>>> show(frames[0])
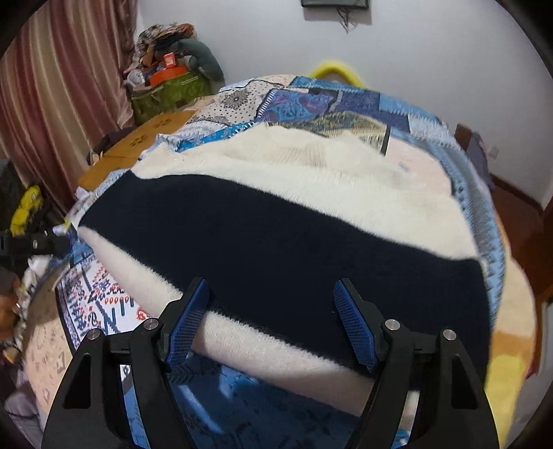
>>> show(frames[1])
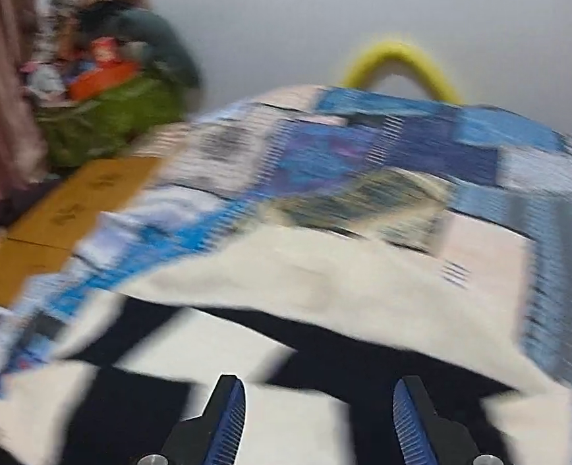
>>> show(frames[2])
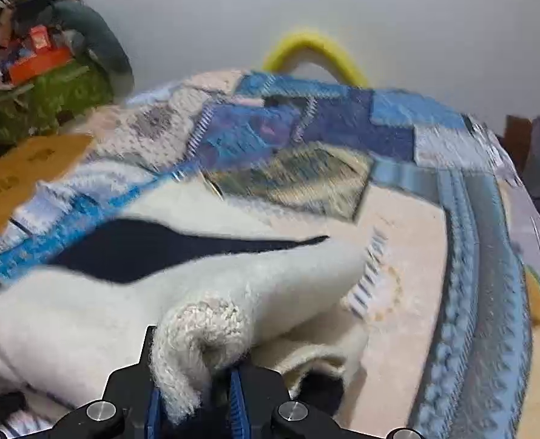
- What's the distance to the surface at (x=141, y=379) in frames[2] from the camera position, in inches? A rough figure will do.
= 3
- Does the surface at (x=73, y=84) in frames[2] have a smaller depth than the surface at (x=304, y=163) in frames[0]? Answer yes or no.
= No.
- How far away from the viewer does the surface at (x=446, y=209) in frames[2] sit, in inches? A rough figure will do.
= 15
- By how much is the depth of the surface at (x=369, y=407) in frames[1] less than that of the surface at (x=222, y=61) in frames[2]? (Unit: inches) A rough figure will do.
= 51
